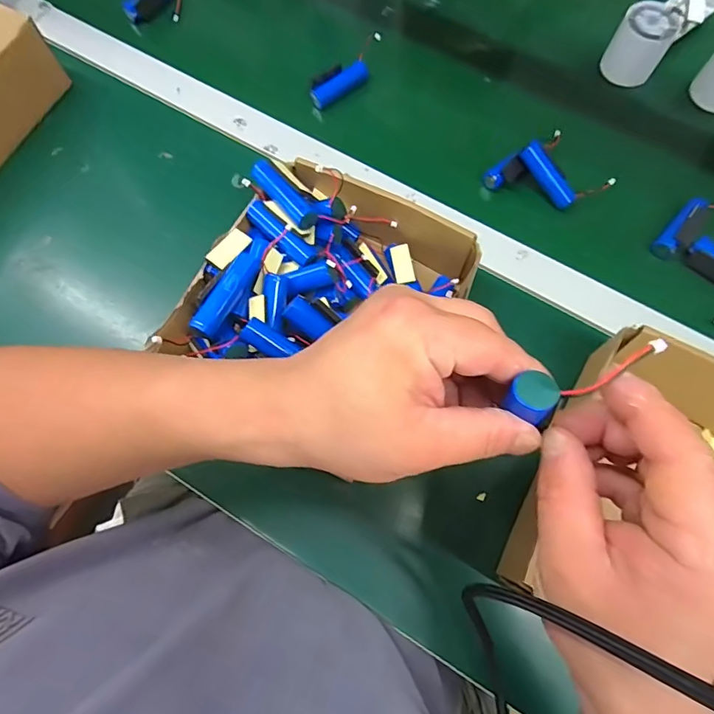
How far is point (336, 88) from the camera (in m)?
0.477
